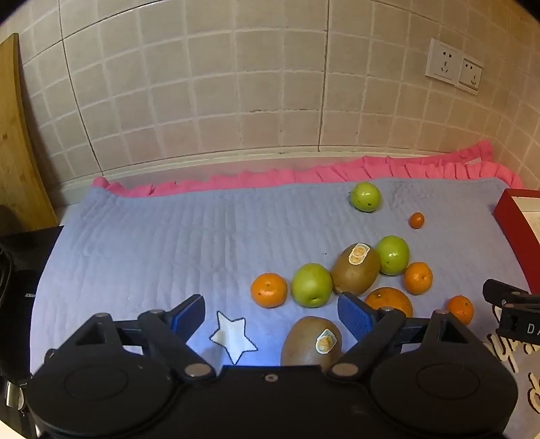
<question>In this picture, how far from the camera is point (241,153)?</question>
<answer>48.2 cm</answer>
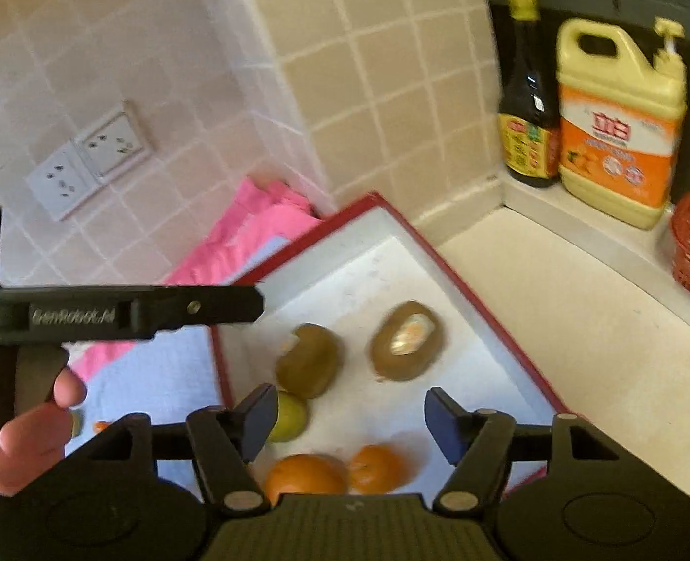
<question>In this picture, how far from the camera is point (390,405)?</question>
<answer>29.1 cm</answer>
